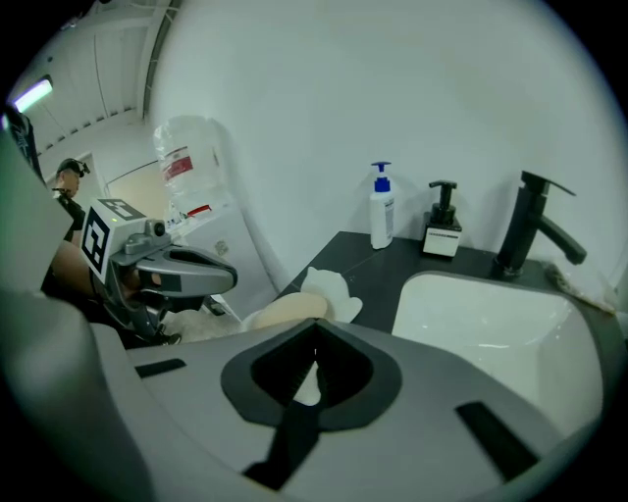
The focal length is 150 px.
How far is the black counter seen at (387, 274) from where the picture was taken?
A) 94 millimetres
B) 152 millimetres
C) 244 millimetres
C
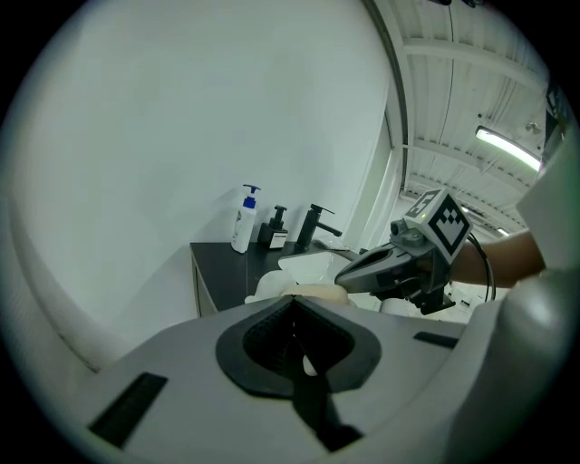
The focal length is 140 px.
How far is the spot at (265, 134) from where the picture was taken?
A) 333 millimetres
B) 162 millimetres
A
